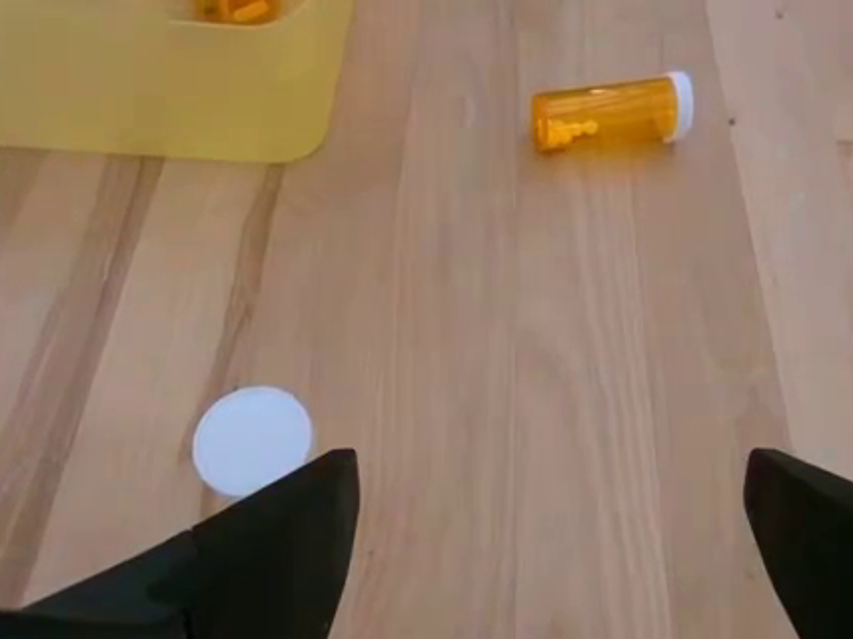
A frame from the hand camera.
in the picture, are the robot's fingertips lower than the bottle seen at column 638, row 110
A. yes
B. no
A

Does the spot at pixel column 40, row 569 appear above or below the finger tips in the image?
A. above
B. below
B

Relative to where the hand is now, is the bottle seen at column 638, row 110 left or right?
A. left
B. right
B

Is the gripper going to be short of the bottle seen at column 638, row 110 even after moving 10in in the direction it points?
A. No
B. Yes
A

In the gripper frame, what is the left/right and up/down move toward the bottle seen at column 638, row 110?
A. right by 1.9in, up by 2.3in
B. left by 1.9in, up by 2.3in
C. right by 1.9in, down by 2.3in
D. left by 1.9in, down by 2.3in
A

